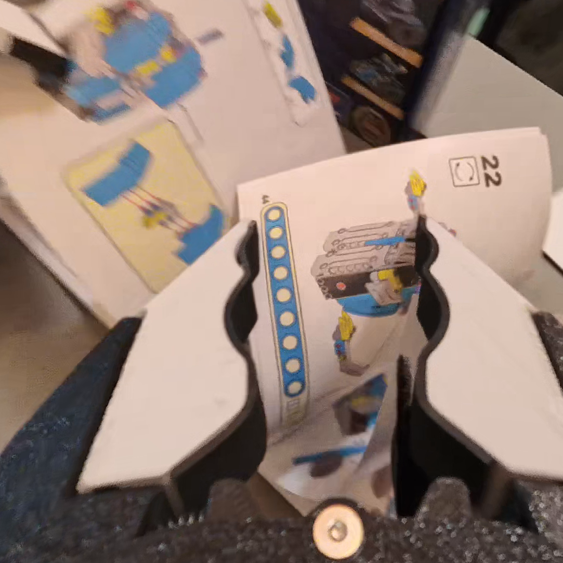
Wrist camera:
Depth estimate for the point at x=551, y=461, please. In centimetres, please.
about 6cm
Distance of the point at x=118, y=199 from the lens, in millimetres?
about 158mm
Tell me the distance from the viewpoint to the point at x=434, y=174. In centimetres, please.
about 13cm
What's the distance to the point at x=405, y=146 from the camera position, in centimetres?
about 14cm
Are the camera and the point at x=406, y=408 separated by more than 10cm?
yes
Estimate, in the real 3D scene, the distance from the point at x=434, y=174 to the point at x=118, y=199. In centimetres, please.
about 11cm
